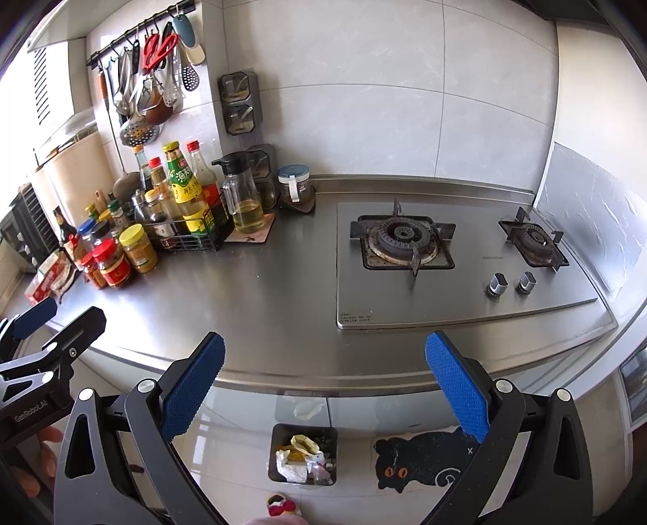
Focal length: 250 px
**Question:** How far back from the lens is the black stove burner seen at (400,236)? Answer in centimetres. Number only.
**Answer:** 51.8

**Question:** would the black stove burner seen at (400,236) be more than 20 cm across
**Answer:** No.

